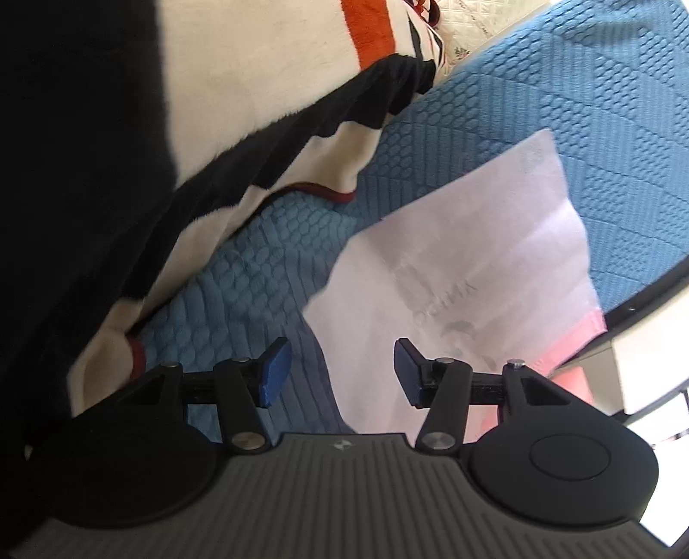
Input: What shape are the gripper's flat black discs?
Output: round
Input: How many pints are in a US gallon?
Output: eight pints
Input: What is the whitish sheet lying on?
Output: a blue quilted cover
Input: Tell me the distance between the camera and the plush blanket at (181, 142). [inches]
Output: ~2.5 in
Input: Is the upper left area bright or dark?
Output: dark
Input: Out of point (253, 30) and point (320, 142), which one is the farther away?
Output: point (320, 142)
